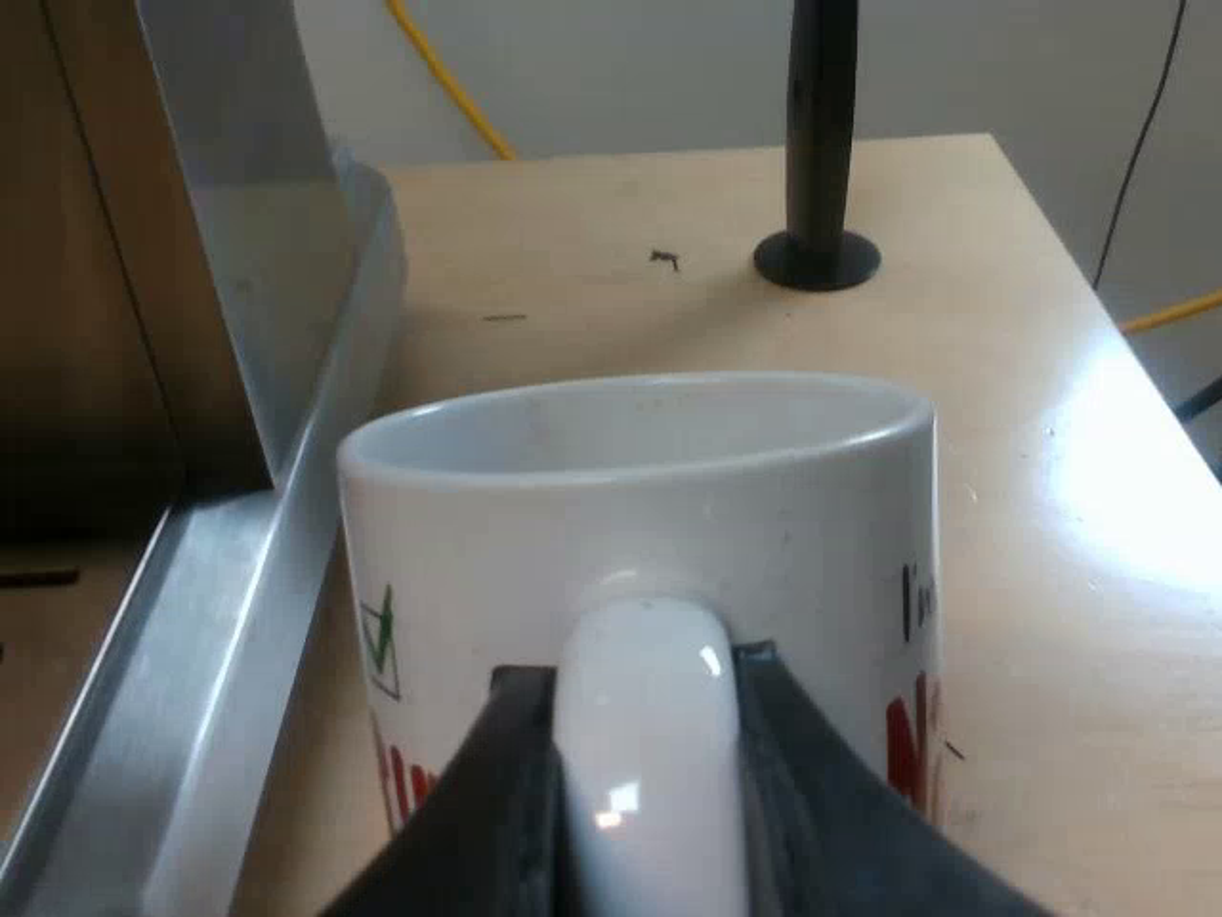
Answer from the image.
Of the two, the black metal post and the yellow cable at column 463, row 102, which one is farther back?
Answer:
the yellow cable
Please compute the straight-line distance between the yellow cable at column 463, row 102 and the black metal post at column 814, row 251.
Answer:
around 581 mm
